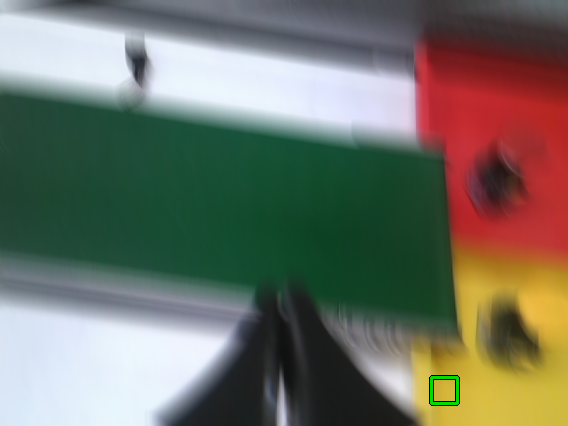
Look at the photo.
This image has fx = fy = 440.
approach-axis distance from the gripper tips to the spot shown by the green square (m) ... 0.16
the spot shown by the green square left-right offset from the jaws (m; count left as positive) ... -0.12
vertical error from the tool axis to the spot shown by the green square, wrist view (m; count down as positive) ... 0.17
